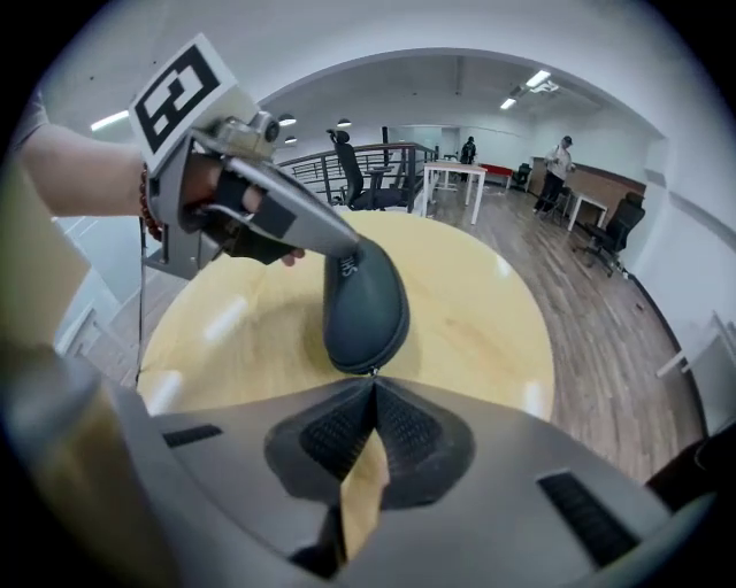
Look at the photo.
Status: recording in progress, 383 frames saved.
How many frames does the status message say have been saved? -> 383 frames
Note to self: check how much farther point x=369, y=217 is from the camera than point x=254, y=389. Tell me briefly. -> Along the optical axis, point x=369, y=217 is offset behind point x=254, y=389 by 266mm.
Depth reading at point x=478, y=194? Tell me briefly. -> Looking through the camera, point x=478, y=194 is about 1859mm away.
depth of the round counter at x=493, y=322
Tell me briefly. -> From the lens, the round counter at x=493, y=322 is about 169mm away.
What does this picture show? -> A fisheye view of a hand-held gripper touching a dark case on a round wooden table in an office.
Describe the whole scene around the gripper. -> A dark, rounded case is on a round, pale yellow wooden table, with a hand-held gripper touching its far end and another gripper's jaws in the foreground. Behind the table is an office with a wood-look floor, black office chairs, white tables and a dark railing. Two people are standing in the background.
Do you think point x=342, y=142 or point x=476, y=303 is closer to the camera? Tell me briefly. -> Of the two, point x=342, y=142 and point x=476, y=303, the one nearest the camera is point x=476, y=303.
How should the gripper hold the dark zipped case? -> Gently, across its narrow sides
